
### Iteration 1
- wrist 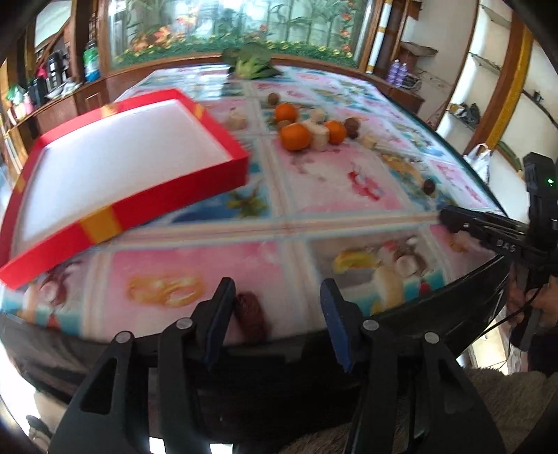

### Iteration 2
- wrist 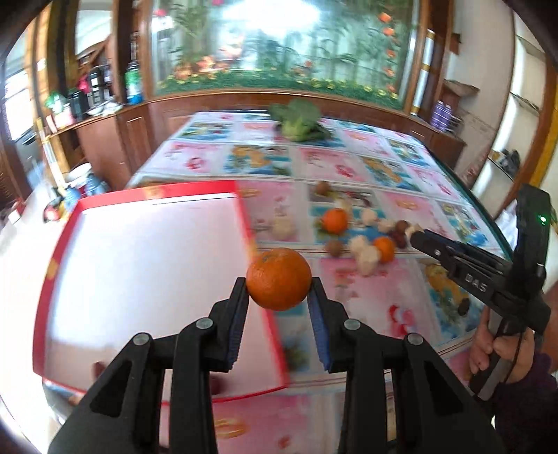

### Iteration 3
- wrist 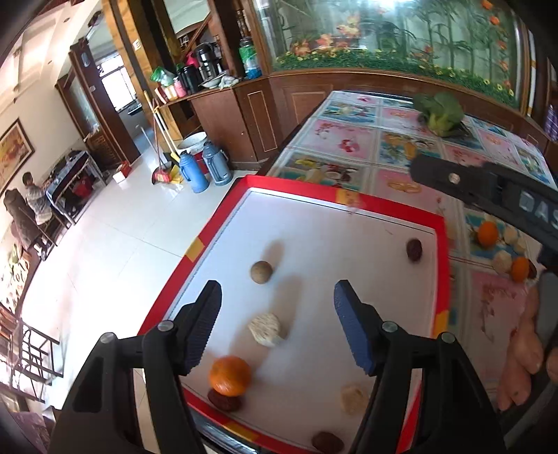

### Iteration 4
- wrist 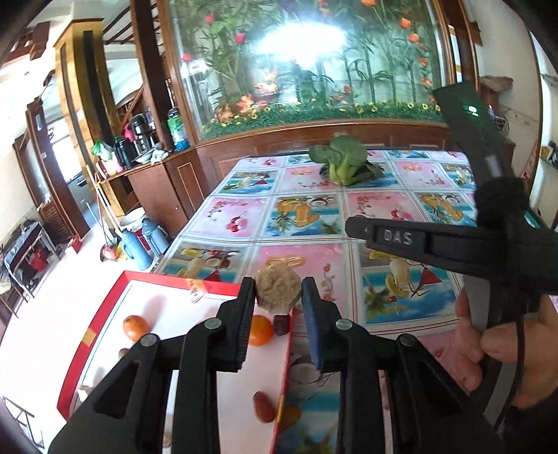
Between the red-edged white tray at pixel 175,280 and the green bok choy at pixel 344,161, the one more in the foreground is the red-edged white tray.
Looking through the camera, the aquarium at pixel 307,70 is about 0.98 m away.
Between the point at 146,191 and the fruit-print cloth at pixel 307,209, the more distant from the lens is the point at 146,191.
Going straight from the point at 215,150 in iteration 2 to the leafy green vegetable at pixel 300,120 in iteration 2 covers 0.20 m.
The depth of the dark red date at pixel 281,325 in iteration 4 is 0.19 m.
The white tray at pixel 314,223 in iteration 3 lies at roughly 0.24 m from the camera.
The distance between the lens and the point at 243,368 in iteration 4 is 0.17 m.
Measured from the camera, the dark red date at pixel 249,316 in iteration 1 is 0.11 m away.
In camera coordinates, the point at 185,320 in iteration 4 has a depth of 0.22 m.
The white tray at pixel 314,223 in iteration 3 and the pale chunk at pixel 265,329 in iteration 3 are 0.13 m apart.
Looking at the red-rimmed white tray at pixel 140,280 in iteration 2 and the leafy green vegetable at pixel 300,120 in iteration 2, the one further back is the leafy green vegetable.
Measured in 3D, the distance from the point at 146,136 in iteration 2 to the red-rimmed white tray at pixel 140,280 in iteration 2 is 1.38 m.
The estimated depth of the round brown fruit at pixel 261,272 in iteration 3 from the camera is 0.19 m.
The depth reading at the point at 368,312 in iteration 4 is 0.20 m.
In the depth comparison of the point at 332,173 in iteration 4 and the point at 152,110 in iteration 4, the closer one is the point at 332,173 in iteration 4.
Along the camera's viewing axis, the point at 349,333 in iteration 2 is 0.07 m out.
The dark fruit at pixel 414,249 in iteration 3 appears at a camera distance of 0.19 m.
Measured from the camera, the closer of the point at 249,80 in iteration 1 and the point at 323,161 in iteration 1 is the point at 323,161 in iteration 1.
